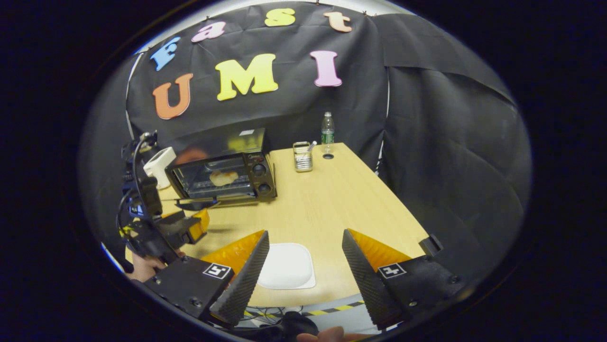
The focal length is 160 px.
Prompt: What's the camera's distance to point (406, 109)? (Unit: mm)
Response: 720

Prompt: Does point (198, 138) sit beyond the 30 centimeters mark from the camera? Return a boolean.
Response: True

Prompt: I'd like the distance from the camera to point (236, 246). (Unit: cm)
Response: 10.2

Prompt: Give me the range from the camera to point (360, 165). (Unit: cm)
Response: 63.2

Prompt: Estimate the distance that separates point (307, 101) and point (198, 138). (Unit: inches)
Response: 27.6

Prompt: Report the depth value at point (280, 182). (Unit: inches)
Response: 21.6

